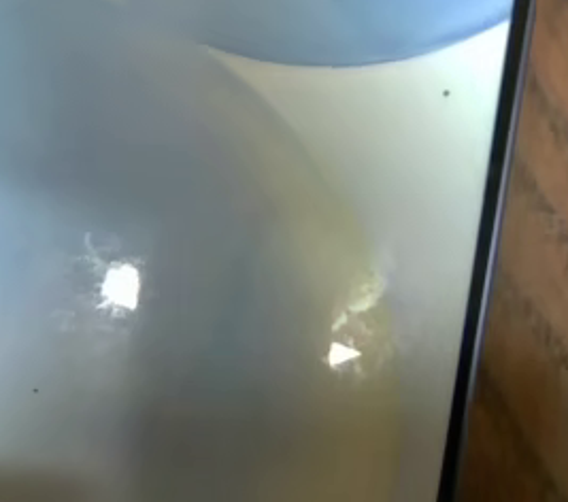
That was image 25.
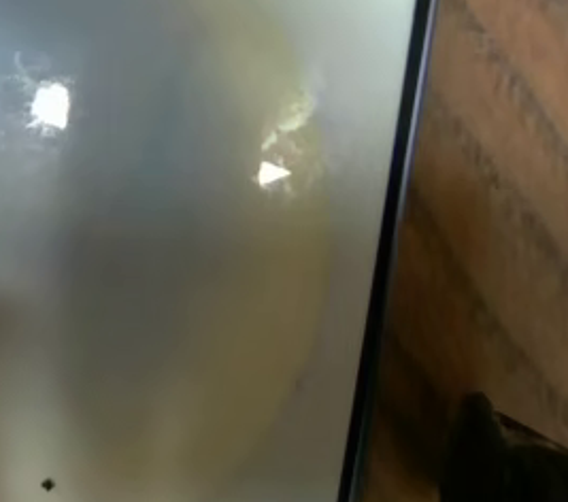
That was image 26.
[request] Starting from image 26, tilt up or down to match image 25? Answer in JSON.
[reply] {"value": "up"}
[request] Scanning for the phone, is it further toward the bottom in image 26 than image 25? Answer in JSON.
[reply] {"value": "no"}
